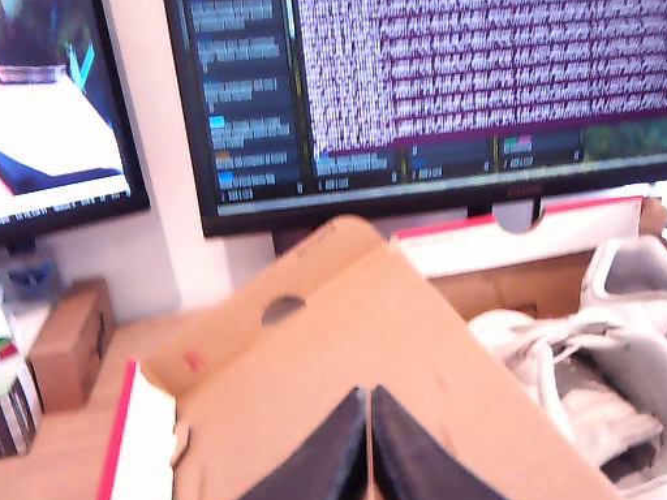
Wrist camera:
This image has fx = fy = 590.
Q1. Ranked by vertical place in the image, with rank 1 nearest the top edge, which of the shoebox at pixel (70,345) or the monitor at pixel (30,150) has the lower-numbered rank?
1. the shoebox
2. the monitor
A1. 2.

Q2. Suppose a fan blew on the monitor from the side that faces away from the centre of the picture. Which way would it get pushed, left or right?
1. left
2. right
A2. 2.

